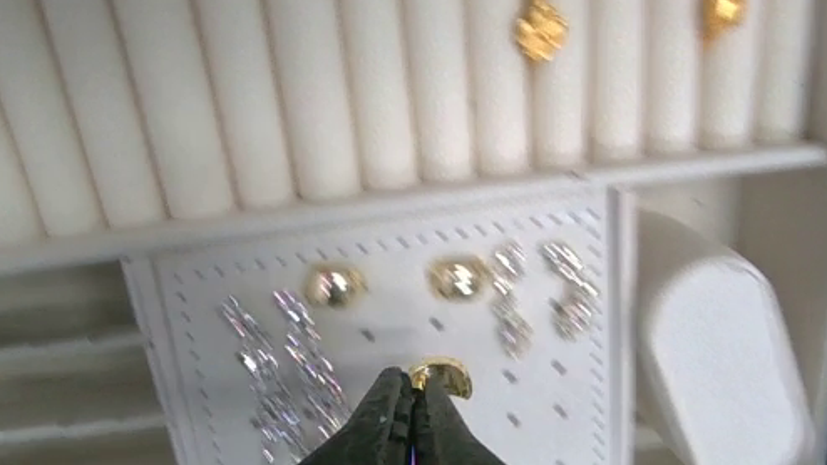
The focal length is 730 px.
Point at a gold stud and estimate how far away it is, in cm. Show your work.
Pixel: (333, 288)
Edge pixels: (305, 286), (365, 286)
Span in pixels = 365 - 305 = 60 px
Real span ≈ 1.3 cm
Distance = focal length × real span / span in pixels = 730 × 1.3 / 60 = 15.8 cm
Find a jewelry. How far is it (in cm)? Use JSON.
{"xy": [541, 29], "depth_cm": 14.9}
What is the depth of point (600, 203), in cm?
16.4
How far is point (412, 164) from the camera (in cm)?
16.0
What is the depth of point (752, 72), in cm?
16.4
